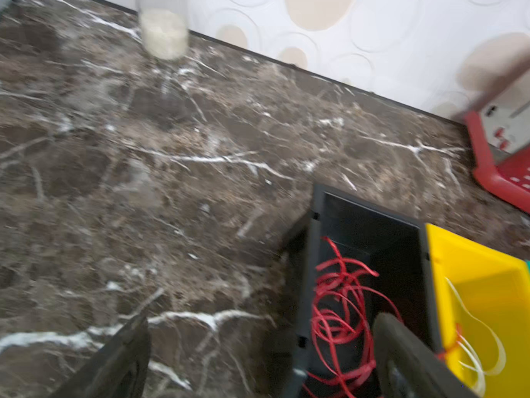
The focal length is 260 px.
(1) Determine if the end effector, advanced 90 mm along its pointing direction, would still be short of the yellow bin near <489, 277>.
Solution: yes
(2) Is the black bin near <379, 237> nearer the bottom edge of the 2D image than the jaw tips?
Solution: no
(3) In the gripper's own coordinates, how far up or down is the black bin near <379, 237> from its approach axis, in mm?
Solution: down by 80
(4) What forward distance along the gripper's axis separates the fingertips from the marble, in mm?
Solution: 174
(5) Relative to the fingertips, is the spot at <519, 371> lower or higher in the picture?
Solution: lower
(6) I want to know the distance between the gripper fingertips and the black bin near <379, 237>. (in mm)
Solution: 212
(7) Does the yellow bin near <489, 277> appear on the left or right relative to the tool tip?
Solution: right
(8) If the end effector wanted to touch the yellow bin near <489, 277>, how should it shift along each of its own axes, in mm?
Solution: right by 247, down by 123, forward by 144
